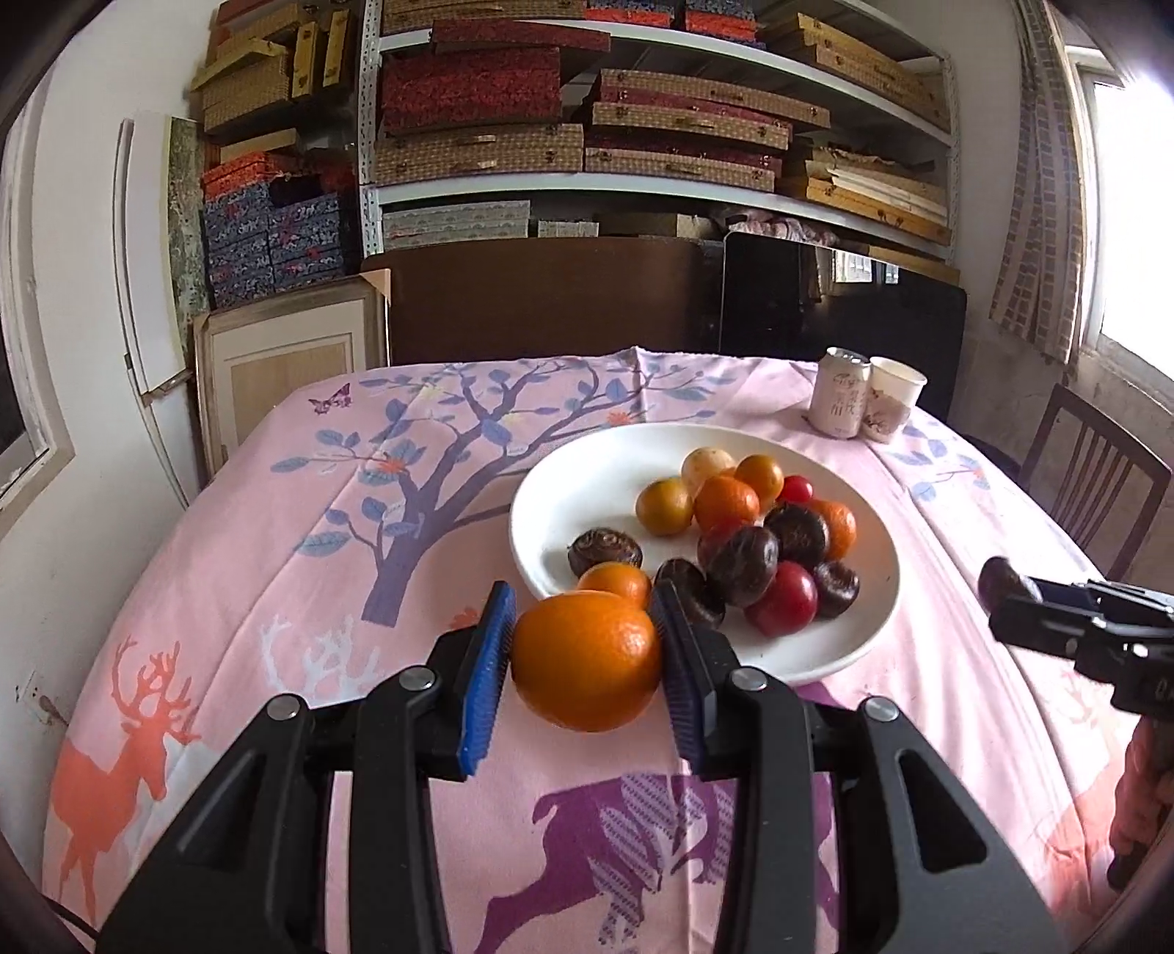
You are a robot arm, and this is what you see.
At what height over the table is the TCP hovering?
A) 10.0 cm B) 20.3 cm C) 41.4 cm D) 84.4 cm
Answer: A
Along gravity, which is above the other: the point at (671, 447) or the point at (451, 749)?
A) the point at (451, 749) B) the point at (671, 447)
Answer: A
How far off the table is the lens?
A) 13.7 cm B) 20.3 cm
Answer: B
